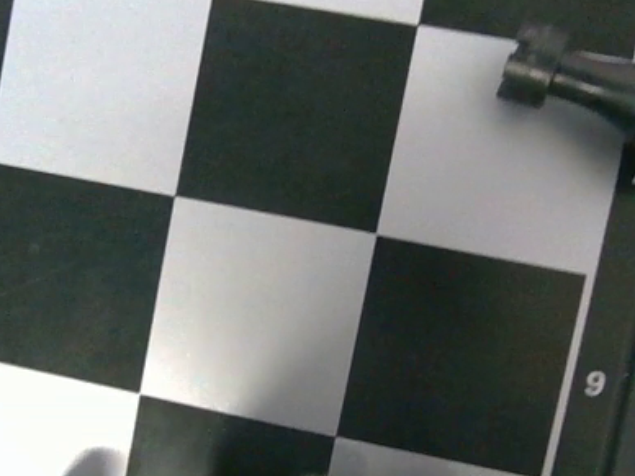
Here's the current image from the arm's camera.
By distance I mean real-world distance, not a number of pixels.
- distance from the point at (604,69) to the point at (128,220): 2.8in
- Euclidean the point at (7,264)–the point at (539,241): 3.3in
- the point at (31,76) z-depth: 4.0in
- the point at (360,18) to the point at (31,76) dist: 2.1in
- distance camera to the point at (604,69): 3.4in
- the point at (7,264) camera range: 4.0in
